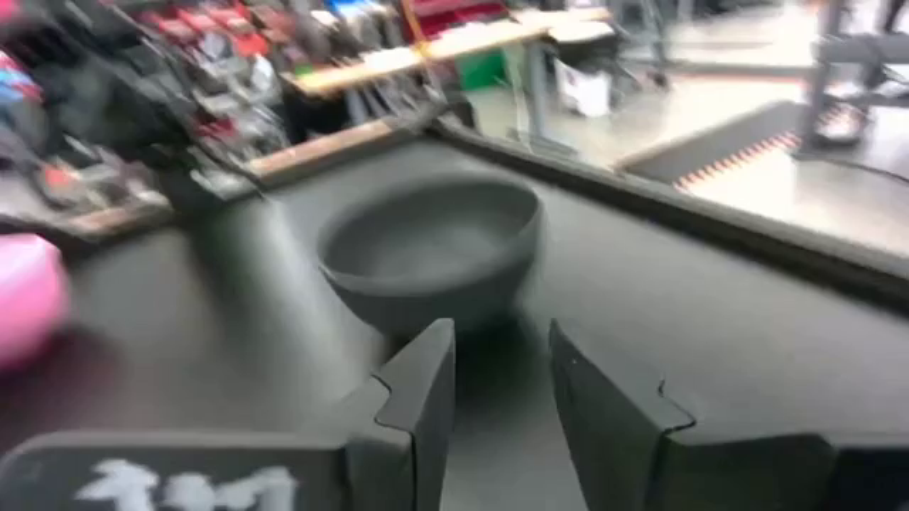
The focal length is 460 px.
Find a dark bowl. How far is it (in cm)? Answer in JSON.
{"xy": [428, 254], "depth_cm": 35.8}
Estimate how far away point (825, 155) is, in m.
2.247
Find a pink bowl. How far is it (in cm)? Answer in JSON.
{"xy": [33, 276], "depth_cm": 37.8}
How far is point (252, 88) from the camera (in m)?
2.022
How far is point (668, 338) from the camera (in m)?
0.281
